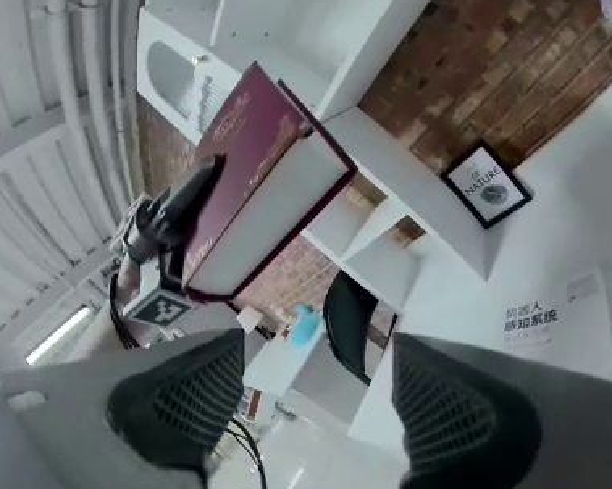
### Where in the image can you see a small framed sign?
(488, 184)

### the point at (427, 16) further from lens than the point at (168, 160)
nope

